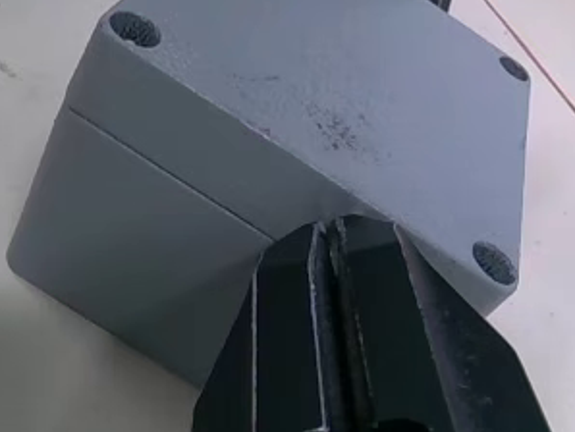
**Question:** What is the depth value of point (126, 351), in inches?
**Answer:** 5.1 inches.

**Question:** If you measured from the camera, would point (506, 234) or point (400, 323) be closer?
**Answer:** Point (400, 323).

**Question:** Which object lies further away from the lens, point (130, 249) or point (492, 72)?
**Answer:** Point (492, 72).

